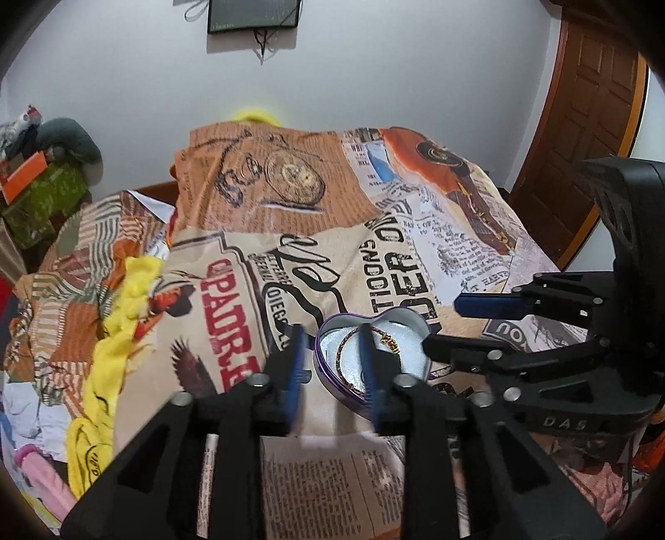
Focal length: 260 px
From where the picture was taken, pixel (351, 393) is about 17.5 cm away.
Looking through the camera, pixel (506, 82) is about 111.4 cm away.
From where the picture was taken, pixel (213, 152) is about 40.1 cm away.
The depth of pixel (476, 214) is 49.2 cm.
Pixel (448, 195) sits 52.7 cm from the camera.
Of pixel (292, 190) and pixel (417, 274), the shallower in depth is pixel (417, 274).
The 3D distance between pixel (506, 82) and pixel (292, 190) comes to 186.6 cm.
